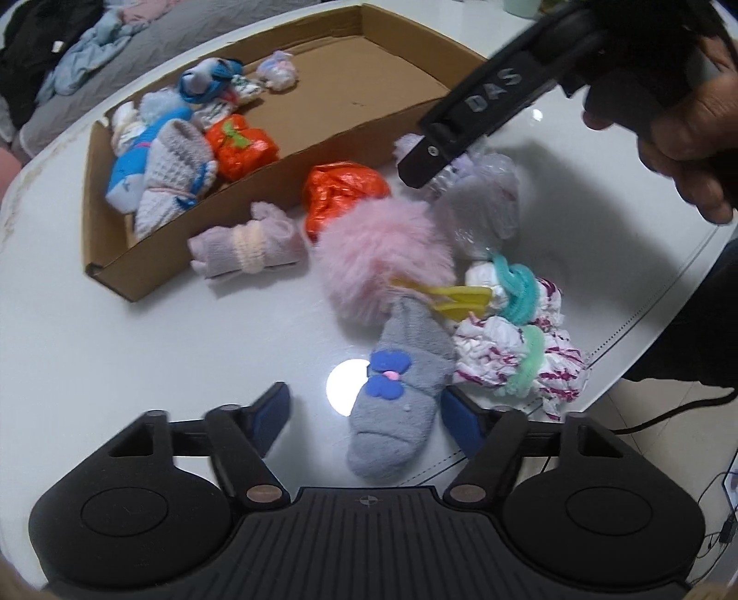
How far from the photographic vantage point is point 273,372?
18.2 cm

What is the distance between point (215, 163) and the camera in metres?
0.20

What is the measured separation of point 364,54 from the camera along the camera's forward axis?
10.78 inches

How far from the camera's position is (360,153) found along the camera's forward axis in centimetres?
20.1

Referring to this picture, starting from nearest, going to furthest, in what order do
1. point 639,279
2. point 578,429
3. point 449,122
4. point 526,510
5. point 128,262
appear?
point 526,510
point 578,429
point 449,122
point 128,262
point 639,279

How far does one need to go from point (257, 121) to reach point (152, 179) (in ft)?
0.36

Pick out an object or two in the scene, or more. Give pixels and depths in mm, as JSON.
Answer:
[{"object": "bench", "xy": [138, 369], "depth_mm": 183}]

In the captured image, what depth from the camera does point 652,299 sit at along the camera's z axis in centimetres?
19.2

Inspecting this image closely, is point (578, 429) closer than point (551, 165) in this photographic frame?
Yes

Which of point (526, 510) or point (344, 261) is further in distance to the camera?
point (344, 261)

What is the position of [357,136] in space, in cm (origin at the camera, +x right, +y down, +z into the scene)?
(-1.1, -11.2, 18.8)

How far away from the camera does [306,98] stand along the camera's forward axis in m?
0.25

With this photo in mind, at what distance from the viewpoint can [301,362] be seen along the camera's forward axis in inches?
7.23

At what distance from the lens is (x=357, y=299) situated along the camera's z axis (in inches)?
6.18

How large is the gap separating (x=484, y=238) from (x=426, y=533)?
14.4 cm

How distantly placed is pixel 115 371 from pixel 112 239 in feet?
0.30

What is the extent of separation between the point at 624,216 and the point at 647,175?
8.0 cm

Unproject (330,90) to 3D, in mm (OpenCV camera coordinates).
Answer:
(-38, -198, 248)
